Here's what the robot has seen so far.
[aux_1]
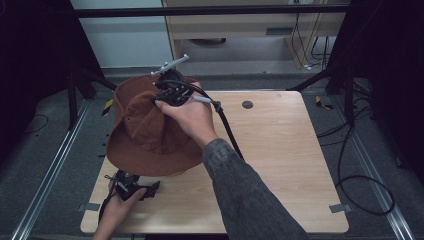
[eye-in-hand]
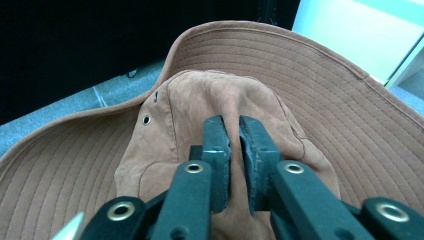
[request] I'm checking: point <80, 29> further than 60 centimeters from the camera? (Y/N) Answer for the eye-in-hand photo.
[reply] Y.
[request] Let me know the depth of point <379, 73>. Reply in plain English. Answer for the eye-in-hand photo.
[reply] Approximately 123.8 centimeters.
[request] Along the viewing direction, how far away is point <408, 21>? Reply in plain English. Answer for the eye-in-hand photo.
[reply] Roughly 102.6 centimeters from the viewpoint.
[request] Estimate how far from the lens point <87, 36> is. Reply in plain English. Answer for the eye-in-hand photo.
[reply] That's 105.4 centimeters.
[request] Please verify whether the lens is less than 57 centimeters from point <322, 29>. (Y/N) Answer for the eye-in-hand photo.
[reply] N.
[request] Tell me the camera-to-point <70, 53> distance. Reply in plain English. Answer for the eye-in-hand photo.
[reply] Roughly 107.2 centimeters from the viewpoint.
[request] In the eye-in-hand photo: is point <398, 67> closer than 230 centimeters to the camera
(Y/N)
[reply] Y.
